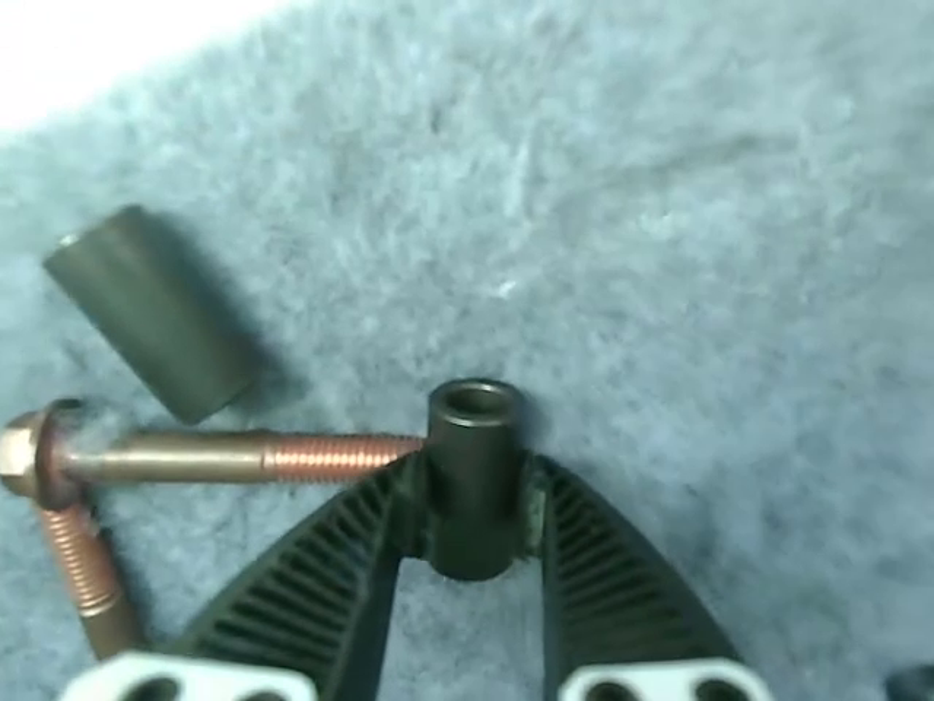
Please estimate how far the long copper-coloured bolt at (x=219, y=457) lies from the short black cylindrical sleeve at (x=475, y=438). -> They're about 0.046 metres apart.
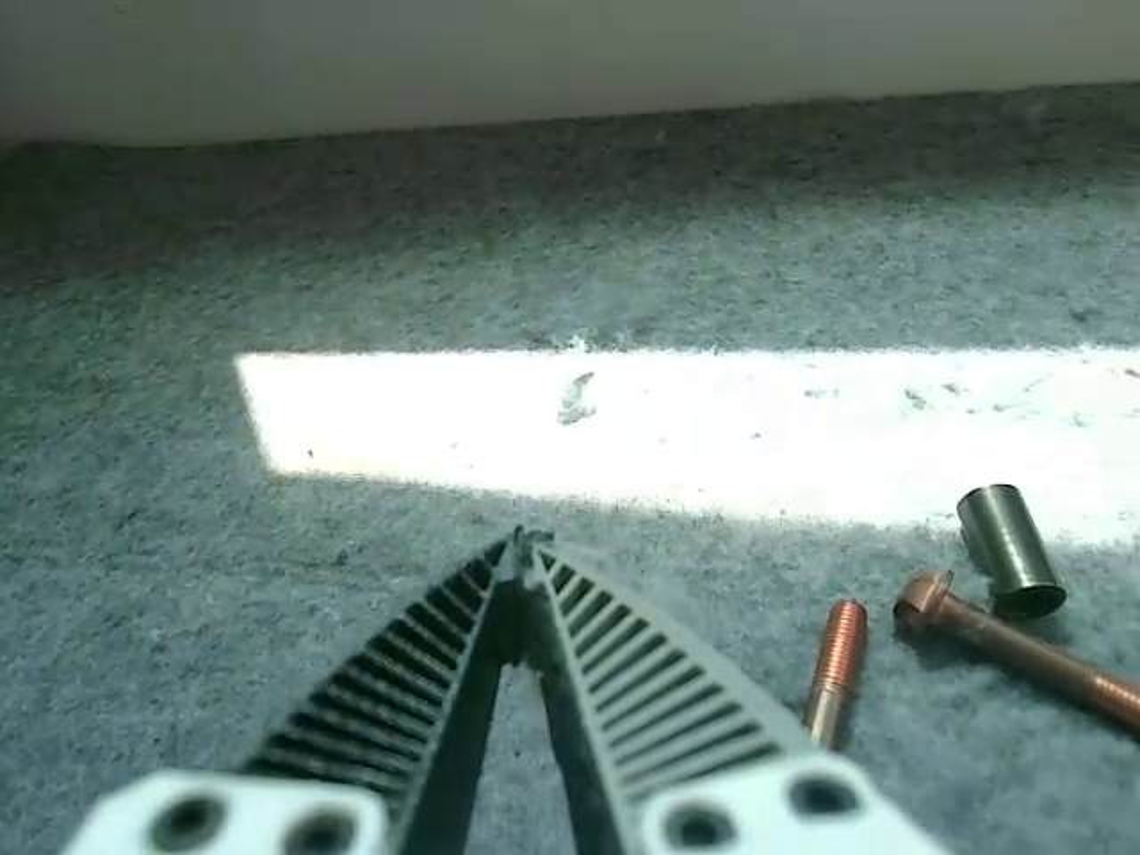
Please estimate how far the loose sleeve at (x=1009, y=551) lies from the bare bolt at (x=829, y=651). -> They're about 0.056 metres apart.
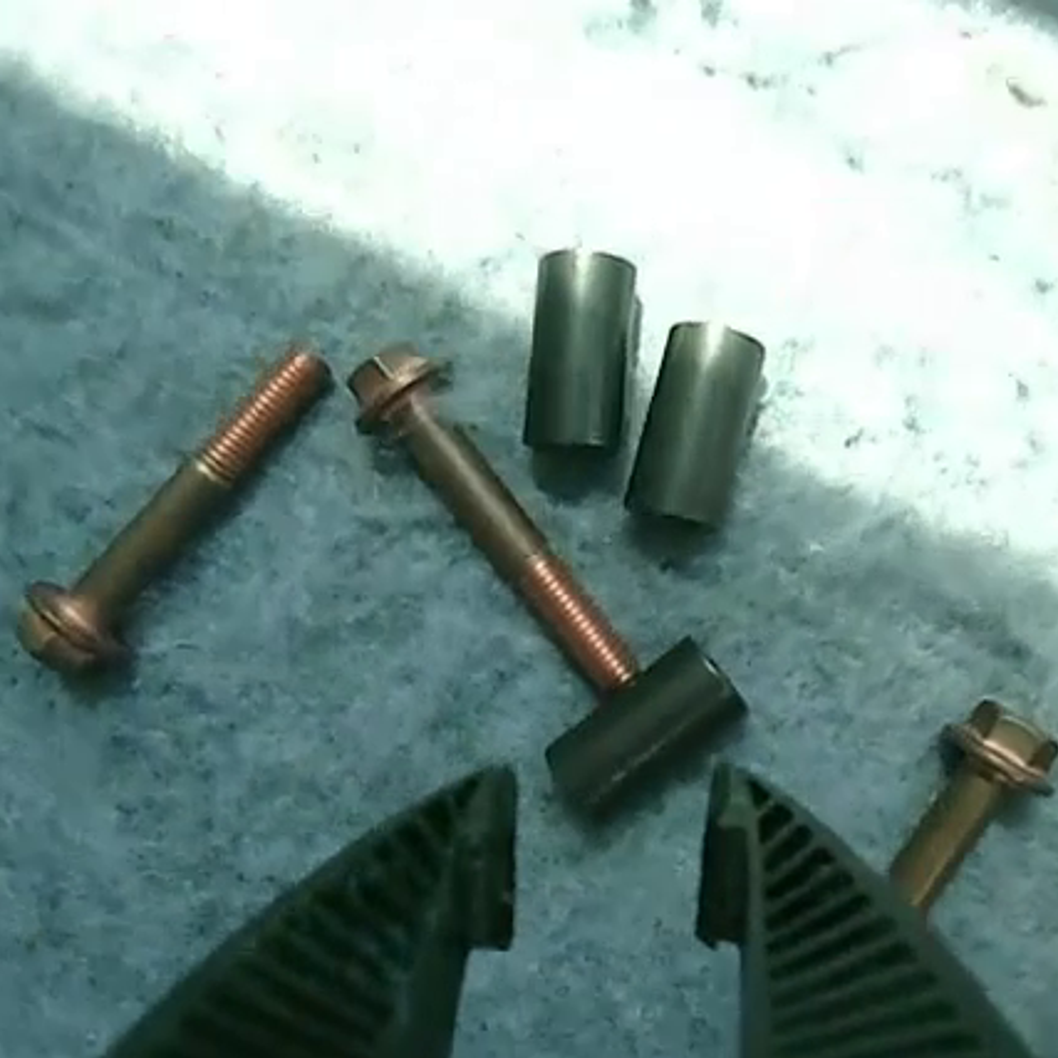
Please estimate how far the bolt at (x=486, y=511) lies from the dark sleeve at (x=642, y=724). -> They're about 0.048 metres apart.
